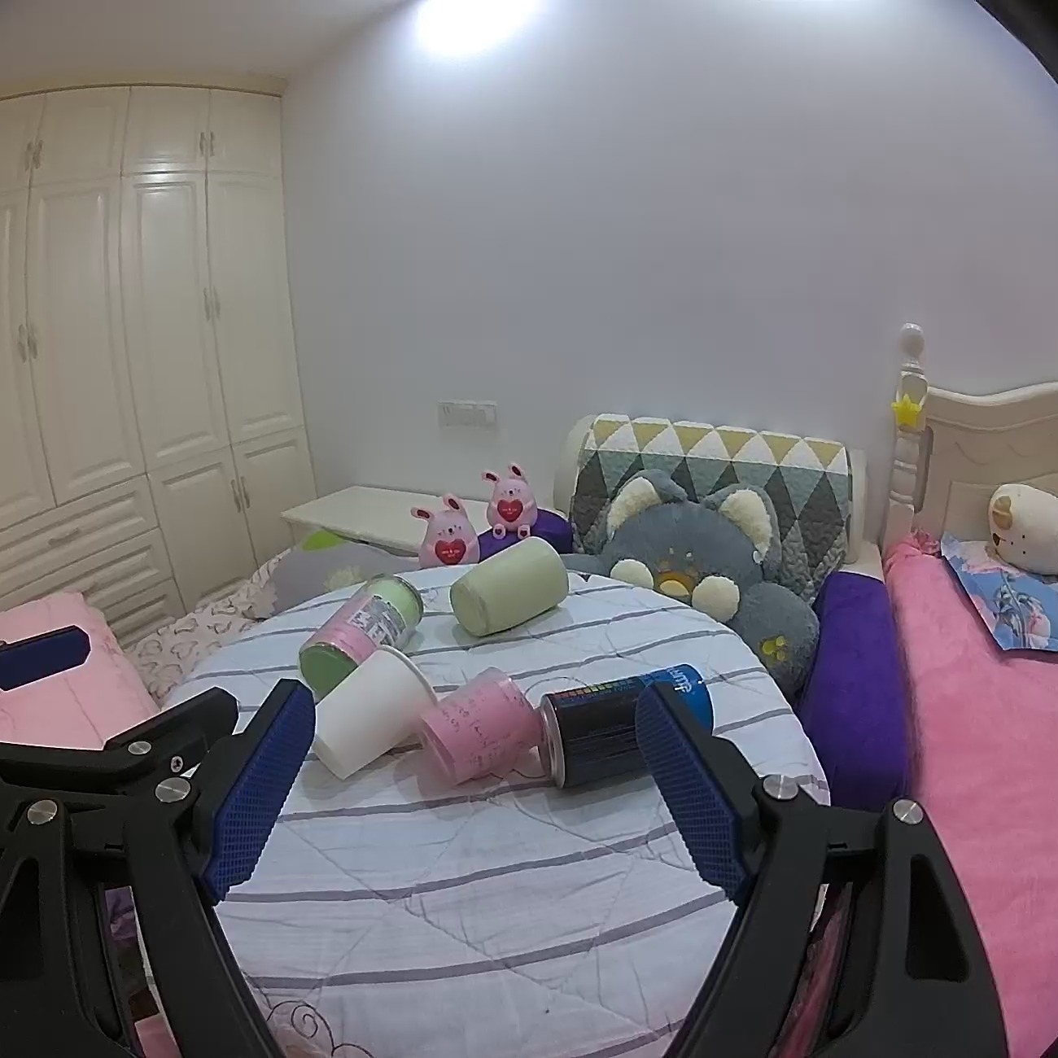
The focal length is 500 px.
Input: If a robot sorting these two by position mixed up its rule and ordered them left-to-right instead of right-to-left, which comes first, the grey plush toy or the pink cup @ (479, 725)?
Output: the pink cup
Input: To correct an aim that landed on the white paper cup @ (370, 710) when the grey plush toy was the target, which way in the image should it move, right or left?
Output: right
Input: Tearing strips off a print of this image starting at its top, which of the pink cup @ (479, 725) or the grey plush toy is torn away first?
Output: the grey plush toy
